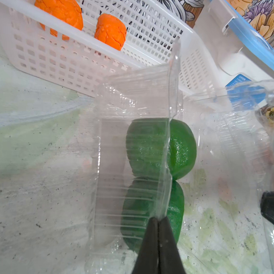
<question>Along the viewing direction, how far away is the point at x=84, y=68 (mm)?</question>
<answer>The depth is 210 millimetres.</answer>
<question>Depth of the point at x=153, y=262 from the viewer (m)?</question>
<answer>0.064 metres.</answer>
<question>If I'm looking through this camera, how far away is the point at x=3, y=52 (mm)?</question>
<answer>It's about 239 millimetres away.</answer>
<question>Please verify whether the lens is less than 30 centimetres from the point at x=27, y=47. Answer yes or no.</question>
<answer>yes</answer>
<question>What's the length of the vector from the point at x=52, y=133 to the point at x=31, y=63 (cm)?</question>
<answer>I'd say 8.2 centimetres.</answer>
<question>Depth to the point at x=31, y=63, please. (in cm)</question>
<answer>Estimated at 21.4 centimetres.</answer>
